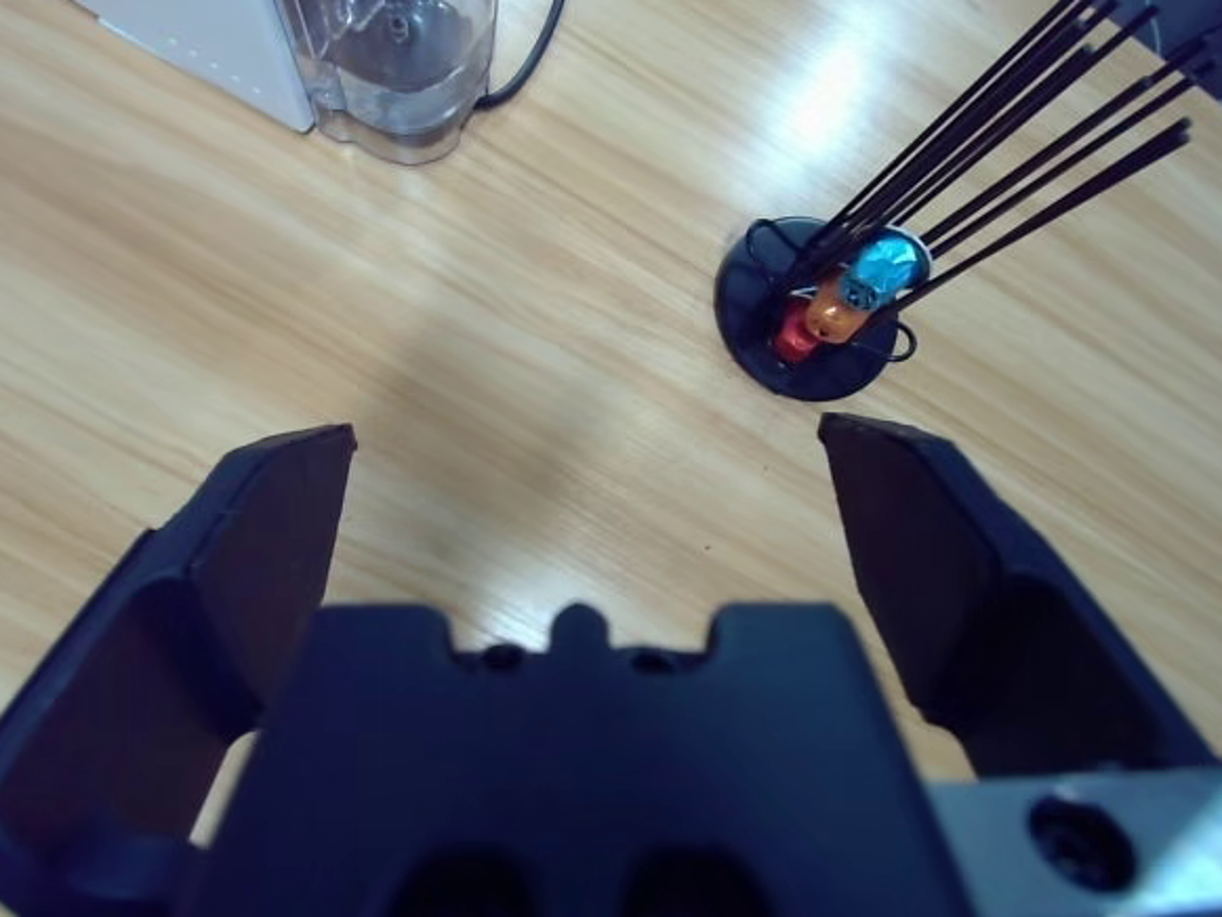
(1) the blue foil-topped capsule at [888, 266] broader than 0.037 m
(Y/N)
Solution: N
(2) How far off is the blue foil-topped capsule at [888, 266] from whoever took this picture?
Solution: 0.259 m
